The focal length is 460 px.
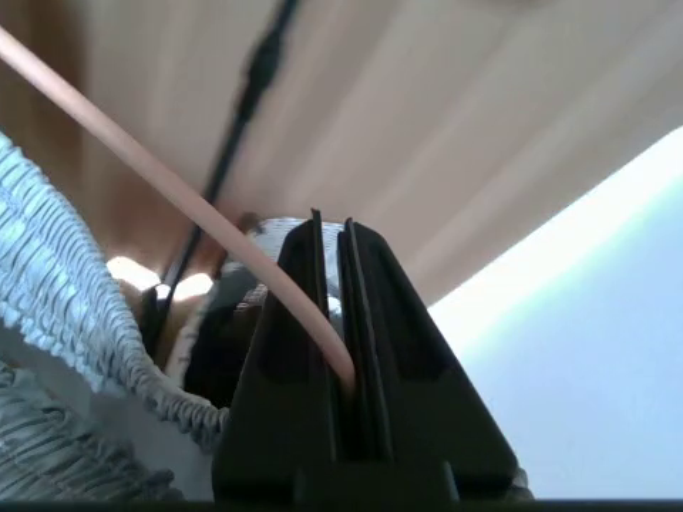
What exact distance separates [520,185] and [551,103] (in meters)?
0.19

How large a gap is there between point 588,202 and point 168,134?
0.83m

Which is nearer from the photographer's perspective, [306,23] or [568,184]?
[306,23]

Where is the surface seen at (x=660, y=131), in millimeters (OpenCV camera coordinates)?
(558, -219, 858)

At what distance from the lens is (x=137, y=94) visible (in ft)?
2.28

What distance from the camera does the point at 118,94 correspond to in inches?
27.34

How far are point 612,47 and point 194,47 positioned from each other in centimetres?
62.7

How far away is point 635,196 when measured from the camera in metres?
0.91

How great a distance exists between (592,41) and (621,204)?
34.2 cm

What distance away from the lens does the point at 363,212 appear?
0.98 metres

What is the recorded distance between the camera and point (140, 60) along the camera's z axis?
647 mm

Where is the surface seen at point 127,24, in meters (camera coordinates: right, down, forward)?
(-0.292, -0.316, 0.599)

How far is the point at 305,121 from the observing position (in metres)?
0.81

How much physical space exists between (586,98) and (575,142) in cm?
9.2

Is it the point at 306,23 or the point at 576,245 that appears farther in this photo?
the point at 576,245

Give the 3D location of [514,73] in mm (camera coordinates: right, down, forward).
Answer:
(274, -293, 764)

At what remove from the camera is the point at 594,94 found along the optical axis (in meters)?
0.80

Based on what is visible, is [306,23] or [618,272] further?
[618,272]

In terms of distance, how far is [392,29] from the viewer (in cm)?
69.0

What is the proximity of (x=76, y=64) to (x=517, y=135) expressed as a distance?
74.1cm

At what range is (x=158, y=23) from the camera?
60.4 centimetres
